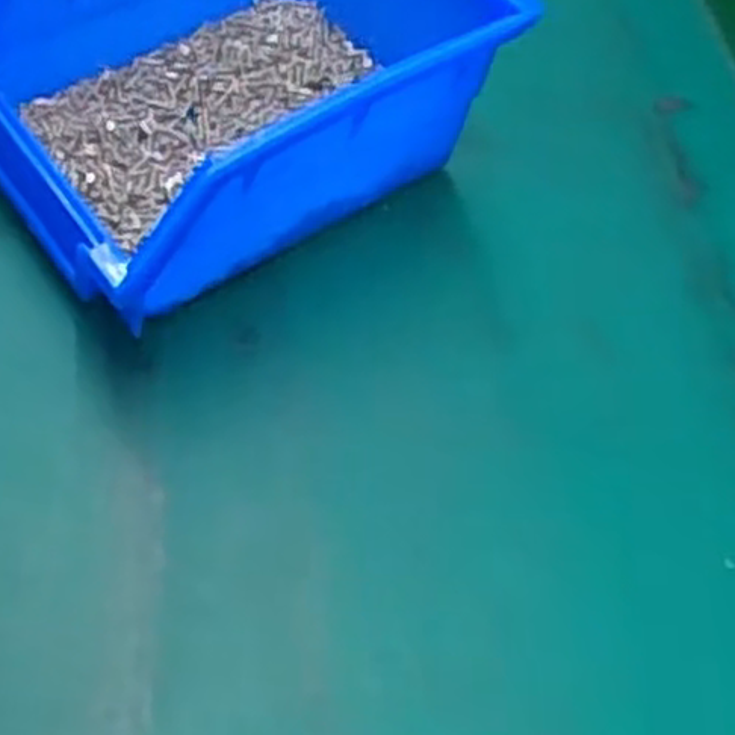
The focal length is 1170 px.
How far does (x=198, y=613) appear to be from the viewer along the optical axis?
30.0 cm

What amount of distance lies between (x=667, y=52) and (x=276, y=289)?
18.7 centimetres

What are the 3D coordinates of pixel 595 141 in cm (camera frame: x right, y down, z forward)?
(7.7, -7.7, 40.1)

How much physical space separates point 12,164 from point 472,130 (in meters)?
0.16

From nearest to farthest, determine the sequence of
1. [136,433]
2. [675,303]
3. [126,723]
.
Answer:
[126,723], [136,433], [675,303]

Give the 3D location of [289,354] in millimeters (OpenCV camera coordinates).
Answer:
(-23, -4, 343)

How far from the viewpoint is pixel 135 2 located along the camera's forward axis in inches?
13.94

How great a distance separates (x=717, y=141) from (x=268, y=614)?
0.23m

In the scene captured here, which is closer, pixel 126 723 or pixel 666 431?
pixel 126 723

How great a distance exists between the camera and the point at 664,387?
357 mm

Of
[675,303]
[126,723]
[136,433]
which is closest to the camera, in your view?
[126,723]

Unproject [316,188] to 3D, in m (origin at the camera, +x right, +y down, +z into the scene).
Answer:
(-0.015, -0.052, 0.334)

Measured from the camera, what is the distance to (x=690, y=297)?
0.37m

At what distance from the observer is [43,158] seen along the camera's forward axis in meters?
0.32

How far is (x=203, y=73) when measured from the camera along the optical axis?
1.230 ft

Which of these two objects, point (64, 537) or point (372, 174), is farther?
point (372, 174)

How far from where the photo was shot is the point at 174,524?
12.29 inches

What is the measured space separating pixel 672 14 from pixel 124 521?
0.29m

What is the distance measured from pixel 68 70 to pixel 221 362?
0.353 feet

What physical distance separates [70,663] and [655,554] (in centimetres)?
15.5

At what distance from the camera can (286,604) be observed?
1.008 feet

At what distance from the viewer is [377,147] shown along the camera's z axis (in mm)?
337

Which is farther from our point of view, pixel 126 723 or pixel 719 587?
pixel 719 587
